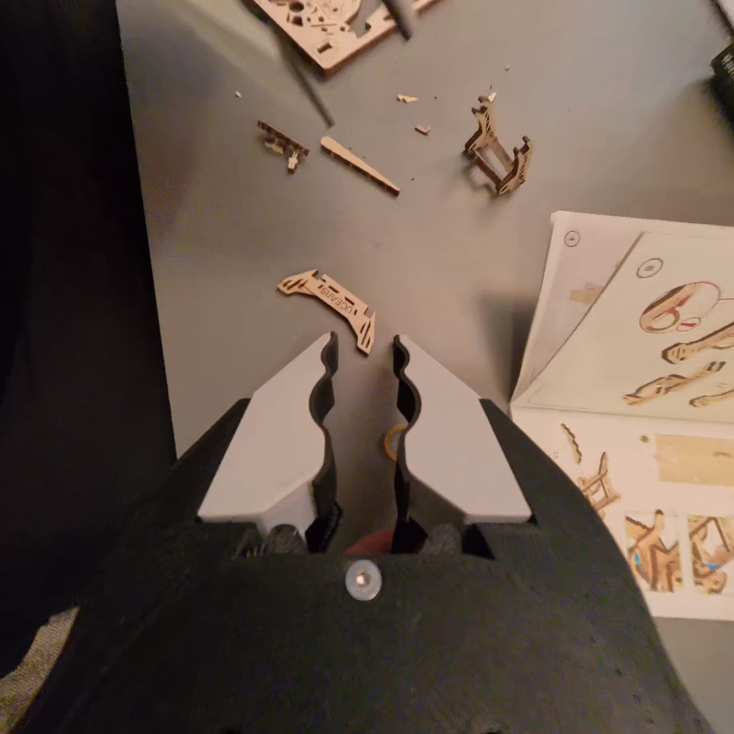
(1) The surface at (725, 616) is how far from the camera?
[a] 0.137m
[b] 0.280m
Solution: a
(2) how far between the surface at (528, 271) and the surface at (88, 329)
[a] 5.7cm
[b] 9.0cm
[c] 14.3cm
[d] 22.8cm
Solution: d
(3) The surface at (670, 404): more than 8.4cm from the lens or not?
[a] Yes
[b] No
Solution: a
